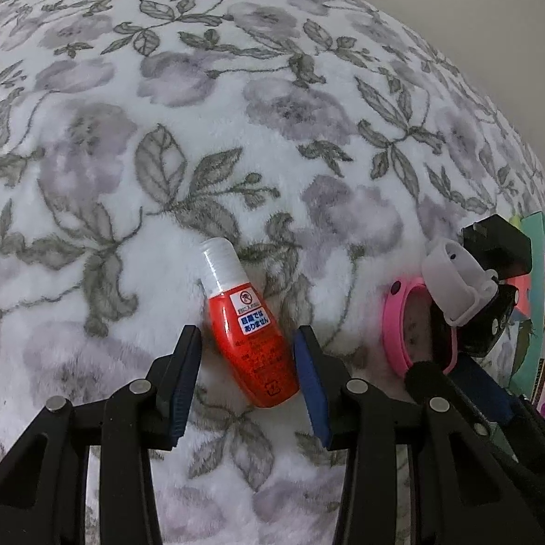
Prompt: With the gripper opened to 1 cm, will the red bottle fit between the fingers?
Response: nope

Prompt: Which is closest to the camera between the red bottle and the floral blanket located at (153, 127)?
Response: The red bottle, it seems.

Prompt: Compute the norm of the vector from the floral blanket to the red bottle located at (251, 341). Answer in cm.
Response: It comes to 12.5 cm.

